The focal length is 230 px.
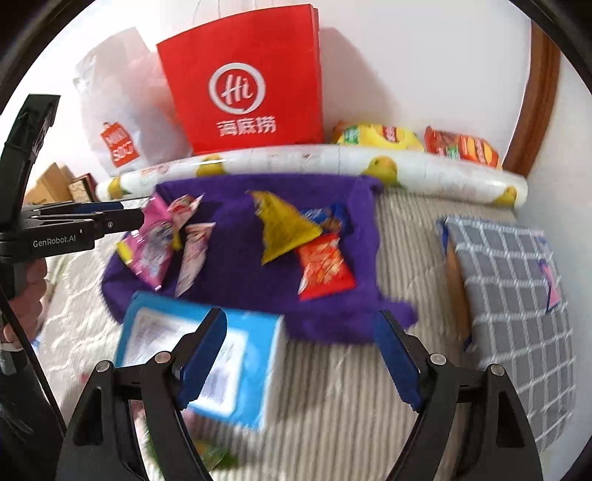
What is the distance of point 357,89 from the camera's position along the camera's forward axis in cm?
33.0

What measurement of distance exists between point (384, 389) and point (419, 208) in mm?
253

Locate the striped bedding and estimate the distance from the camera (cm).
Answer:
[407,241], 26.9 cm

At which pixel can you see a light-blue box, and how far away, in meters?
(258, 364), 0.142 meters

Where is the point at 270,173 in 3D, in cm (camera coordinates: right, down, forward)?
(-4.3, -10.9, 30.4)

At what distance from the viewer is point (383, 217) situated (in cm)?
29.7

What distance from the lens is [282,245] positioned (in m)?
0.24

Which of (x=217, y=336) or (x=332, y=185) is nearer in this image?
(x=217, y=336)

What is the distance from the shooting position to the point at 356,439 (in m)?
0.15

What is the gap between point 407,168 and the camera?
0.891ft

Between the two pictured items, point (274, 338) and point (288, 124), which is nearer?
point (274, 338)

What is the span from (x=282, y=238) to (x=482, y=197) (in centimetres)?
32.4

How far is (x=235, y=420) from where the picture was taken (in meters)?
0.12

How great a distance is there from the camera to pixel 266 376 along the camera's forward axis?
138 millimetres

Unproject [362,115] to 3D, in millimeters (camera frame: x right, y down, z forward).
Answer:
(118, -262, 370)

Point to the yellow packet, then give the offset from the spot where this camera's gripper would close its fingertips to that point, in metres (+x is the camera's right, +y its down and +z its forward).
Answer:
(285, 226), offset (-0.017, -0.063, 0.110)

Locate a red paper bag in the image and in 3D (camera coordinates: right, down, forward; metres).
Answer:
(244, 81), at (-0.076, -0.229, 0.238)

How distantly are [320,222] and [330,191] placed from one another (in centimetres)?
5.7

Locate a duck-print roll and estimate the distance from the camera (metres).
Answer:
[296,163], 0.292 metres

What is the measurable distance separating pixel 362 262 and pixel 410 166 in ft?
0.53

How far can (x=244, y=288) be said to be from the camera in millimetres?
239

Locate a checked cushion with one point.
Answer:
[511, 289]

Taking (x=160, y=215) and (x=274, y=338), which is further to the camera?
(x=160, y=215)
